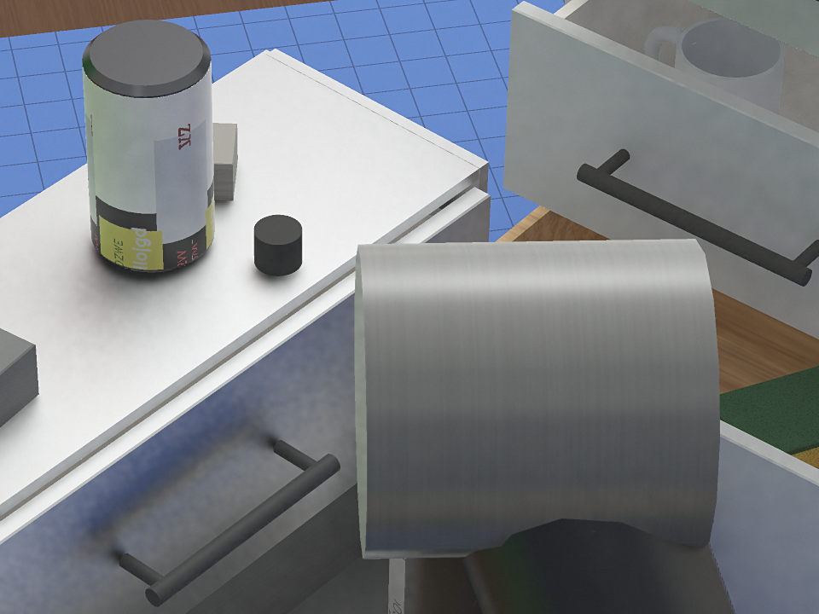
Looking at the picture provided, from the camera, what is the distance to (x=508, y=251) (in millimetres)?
1170

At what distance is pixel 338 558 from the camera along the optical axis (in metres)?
2.05

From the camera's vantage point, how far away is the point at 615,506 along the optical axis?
1.15 metres

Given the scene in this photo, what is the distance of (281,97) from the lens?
6.299ft

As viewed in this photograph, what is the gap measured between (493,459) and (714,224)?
86.0 cm

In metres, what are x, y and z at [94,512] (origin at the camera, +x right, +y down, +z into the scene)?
(-0.158, 0.103, 1.704)

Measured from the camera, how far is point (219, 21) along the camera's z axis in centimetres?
251.9

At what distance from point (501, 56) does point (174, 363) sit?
2.632 ft

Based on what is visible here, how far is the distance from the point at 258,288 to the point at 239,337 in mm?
40

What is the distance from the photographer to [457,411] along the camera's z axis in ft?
3.71

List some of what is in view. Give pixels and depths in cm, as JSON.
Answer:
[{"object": "cylinder", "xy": [278, 245], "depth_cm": 178.4}]

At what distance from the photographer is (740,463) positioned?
1963 millimetres

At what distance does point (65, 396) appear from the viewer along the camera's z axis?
5.644 ft

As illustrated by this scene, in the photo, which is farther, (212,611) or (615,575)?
(212,611)

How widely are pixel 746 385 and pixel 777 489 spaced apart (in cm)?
25.3

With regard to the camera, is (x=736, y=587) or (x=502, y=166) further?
(x=502, y=166)

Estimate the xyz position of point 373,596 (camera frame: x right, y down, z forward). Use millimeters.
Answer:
(-22, 174, 2043)
